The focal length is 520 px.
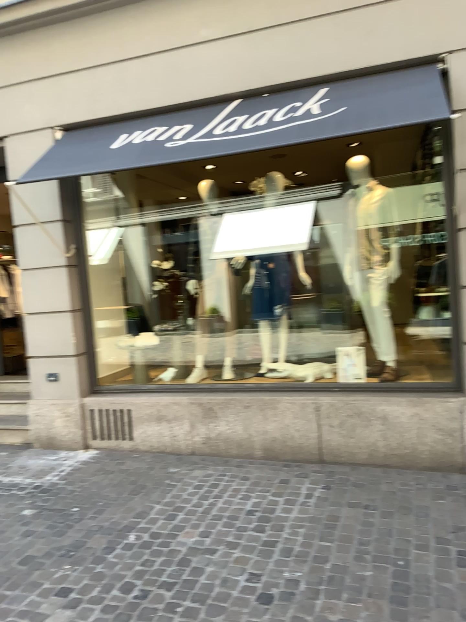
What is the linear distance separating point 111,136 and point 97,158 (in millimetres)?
340

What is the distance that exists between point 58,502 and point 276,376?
6.50 ft

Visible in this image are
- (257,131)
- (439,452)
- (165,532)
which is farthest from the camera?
(439,452)

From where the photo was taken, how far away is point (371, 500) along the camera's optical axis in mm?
3391

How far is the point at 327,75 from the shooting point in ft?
12.5

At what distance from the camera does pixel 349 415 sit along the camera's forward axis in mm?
4031

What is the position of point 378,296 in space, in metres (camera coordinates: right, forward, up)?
(1.22, 4.38, 0.11)

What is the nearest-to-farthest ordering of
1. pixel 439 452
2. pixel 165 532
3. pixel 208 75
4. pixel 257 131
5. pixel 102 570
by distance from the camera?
pixel 102 570 → pixel 165 532 → pixel 257 131 → pixel 439 452 → pixel 208 75

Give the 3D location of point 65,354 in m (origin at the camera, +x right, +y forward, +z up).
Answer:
(-1.54, 4.74, -0.42)

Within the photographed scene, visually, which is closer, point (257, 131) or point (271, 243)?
point (257, 131)

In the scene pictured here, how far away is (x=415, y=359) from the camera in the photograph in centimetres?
470

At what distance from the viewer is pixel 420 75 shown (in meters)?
3.58

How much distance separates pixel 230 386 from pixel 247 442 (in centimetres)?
48

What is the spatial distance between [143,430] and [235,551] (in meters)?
1.88

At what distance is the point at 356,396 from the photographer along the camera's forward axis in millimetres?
4031

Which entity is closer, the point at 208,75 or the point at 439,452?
the point at 439,452

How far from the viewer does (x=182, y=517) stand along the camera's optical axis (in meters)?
3.32

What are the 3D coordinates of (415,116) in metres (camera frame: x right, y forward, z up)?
(1.16, 3.31, 1.23)

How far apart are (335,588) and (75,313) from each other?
3.23 meters

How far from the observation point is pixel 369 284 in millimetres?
4352

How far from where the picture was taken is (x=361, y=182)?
14.6 feet

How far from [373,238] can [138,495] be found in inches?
109
